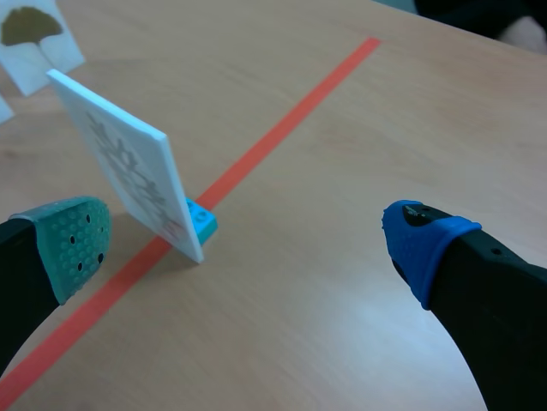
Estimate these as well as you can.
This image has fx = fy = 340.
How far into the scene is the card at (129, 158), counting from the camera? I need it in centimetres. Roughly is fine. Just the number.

22

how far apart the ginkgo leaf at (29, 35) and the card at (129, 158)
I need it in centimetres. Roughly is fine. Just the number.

30

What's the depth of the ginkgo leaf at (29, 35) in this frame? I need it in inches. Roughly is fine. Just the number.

15

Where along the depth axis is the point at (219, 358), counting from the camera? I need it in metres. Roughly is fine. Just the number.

0.25

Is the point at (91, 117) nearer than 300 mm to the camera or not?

Yes

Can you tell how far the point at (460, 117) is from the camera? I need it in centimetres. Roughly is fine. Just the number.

39

